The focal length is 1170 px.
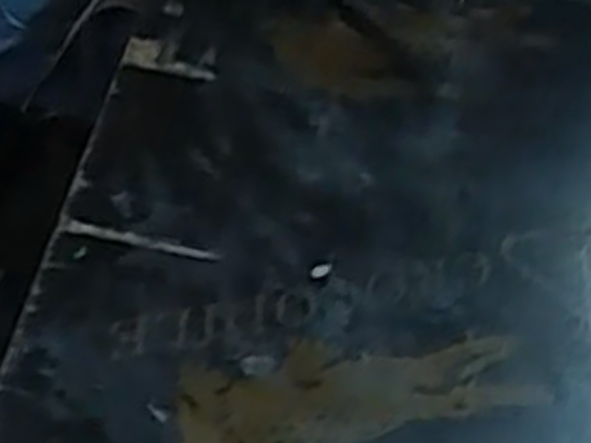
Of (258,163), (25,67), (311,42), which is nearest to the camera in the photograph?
(258,163)

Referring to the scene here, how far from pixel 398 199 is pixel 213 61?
0.086 metres

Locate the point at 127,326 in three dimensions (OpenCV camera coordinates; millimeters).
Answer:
(-49, 31, 339)

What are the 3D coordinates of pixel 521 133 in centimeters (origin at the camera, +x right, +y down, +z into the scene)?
(7.6, -3.0, 41.1)

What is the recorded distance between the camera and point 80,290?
345 mm

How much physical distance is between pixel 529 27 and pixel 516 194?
0.277 feet

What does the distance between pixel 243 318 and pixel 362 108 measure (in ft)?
0.336

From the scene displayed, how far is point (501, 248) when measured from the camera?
1.240ft

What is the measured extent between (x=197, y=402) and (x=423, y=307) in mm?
78

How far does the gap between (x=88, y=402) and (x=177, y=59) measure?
147 millimetres

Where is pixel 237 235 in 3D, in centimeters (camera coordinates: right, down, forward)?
(-1.8, 0.4, 37.0)

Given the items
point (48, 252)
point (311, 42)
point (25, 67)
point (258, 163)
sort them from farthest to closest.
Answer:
point (25, 67) → point (311, 42) → point (258, 163) → point (48, 252)

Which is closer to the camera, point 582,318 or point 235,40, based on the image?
point 582,318

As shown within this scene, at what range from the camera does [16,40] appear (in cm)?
64.4

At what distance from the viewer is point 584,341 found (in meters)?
0.358

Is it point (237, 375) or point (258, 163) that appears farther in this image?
point (258, 163)

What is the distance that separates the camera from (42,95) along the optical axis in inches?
26.04

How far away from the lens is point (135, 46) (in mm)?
426

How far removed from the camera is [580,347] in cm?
35.6

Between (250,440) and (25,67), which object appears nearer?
(250,440)

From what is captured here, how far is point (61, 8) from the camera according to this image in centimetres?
63.1

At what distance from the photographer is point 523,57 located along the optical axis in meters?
0.436

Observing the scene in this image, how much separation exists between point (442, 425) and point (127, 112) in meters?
0.154
